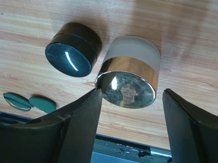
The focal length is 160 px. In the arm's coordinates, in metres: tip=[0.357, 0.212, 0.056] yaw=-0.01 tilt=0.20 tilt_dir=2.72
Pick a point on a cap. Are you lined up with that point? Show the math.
Cap: pixel (72, 50)
Going straight down, the gripper lands at: (131, 90)
Error right in the image ≈ -0.051 m
Error up in the image ≈ 0.033 m
Image right, in the arm's axes = (cos(yaw), sin(yaw)) = (cos(-0.01), sin(-0.01)) = (1.000, -0.010)
Image up, in the arm's axes = (-sin(yaw), cos(yaw)) = (0.010, 1.000)
Move = error right × image right + error up × image up = -0.051 × (1.000, -0.010) + 0.033 × (0.010, 1.000) = (-0.051, 0.034) m
New position = tip + move = (0.357, 0.212) + (-0.051, 0.034) = (0.306, 0.246) m
Length of the move = √((-0.051)² + 0.034²) = 0.061 m
Lined up (within 0.02 m)? 0.061 ≥ 0.02, so no
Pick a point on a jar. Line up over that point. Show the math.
Jar: pixel (131, 76)
Going straight down, the gripper lands at: (131, 90)
Error right in the image ≈ 0.003 m
Error up in the image ≈ 0.026 m
Image right, in the arm's axes = (cos(yaw), sin(yaw)) = (cos(-0.01), sin(-0.01)) = (1.000, -0.010)
Image up, in the arm's axes = (-sin(yaw), cos(yaw)) = (0.010, 1.000)
Move = error right × image right + error up × image up = 0.003 × (1.000, -0.010) + 0.026 × (0.010, 1.000) = (0.003, 0.026) m
New position = tip + move = (0.357, 0.212) + (0.003, 0.026) = (0.360, 0.238) m
Length of the move = √(0.003² + 0.026²) = 0.026 m
Lined up already (within 0.02 m)? 0.026 ≥ 0.02, so no
